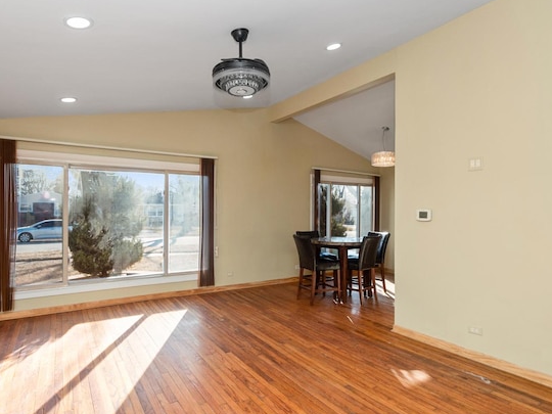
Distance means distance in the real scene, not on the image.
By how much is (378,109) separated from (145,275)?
14.7 ft

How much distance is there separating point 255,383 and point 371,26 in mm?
3311

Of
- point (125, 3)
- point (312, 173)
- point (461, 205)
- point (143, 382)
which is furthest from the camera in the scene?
point (312, 173)

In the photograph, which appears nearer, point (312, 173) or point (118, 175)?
point (118, 175)

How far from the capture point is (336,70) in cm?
448

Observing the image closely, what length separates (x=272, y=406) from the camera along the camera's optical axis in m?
2.45

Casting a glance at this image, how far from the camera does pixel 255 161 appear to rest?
6.28 m

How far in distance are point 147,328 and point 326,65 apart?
148 inches

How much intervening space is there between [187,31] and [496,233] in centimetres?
311

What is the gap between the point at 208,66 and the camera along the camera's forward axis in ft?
11.7

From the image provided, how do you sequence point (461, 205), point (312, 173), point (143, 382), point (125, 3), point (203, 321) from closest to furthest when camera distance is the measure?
point (125, 3), point (143, 382), point (461, 205), point (203, 321), point (312, 173)

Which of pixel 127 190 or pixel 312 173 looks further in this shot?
pixel 312 173

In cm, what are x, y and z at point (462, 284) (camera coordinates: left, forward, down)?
(-177, 341, 74)

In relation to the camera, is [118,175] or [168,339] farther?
[118,175]

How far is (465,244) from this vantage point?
339cm

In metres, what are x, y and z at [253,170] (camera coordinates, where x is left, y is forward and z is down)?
(0.42, 6.25, -0.65)

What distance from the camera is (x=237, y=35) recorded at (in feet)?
9.37

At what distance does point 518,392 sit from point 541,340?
47cm

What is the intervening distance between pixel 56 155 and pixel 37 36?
102 inches

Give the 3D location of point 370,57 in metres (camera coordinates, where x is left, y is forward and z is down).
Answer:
(-1.10, 4.18, -1.74)

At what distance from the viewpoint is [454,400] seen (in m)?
2.59

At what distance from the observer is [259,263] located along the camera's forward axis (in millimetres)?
6302

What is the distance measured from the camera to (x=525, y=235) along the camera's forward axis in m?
3.00
